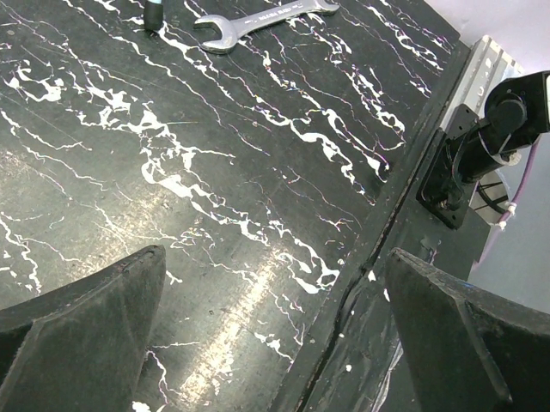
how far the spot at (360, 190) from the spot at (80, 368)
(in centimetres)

37.5 cm

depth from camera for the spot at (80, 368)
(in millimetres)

87 mm

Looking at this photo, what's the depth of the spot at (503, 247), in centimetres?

49.2 cm

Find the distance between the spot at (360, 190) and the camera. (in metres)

0.428 m

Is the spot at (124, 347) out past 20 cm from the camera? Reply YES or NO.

NO

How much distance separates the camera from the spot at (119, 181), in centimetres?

32.7 cm

